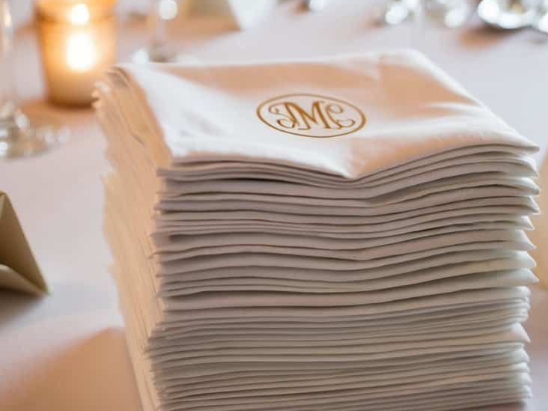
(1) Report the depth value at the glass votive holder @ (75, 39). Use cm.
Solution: 95.6
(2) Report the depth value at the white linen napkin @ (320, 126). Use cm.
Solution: 70.4
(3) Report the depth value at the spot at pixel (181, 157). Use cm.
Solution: 65.7
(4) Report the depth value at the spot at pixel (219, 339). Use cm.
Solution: 66.9
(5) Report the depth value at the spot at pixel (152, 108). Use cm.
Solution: 69.5
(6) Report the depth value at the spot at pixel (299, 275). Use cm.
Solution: 67.0
